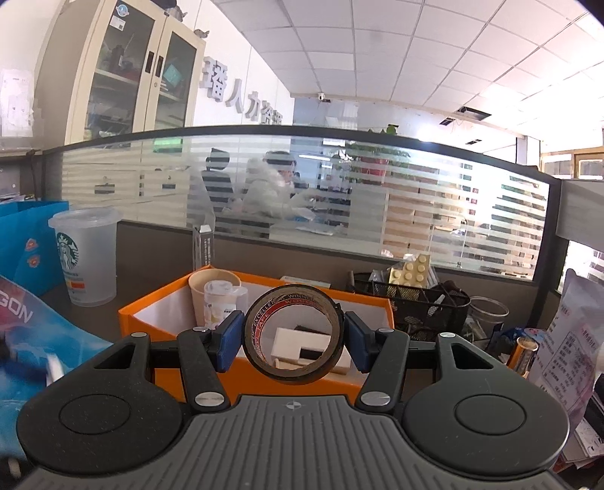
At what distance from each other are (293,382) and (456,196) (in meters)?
0.453

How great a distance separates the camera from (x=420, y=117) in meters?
4.303

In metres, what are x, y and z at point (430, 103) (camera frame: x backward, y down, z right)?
(-3.753, -2.417, 2.281)

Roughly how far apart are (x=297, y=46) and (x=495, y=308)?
3351 mm

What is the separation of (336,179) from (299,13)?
2.542 m

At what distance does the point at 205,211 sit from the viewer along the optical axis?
21.67 inches

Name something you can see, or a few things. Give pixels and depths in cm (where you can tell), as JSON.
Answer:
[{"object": "orange box", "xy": [151, 320]}, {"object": "glass partition", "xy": [340, 200]}, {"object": "blue bag", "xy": [26, 241]}, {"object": "brown tape roll", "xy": [261, 332]}, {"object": "small bottle", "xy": [219, 305], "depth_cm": 30.8}, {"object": "paper cup", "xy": [200, 290]}]

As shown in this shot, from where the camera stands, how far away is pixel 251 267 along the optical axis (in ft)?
1.781

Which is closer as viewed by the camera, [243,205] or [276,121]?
[243,205]

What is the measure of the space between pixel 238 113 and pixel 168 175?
258.2 cm

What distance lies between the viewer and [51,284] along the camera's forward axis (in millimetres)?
466

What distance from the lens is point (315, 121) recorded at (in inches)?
184.93

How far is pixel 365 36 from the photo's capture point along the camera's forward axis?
7.232 feet

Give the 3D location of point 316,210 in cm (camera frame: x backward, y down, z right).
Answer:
(-49.6, -7.1, 4.5)

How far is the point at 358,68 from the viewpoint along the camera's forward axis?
3068 millimetres

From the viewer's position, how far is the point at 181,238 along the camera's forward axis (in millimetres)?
567

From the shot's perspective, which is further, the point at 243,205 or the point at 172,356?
the point at 243,205

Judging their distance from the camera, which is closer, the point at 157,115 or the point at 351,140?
the point at 351,140
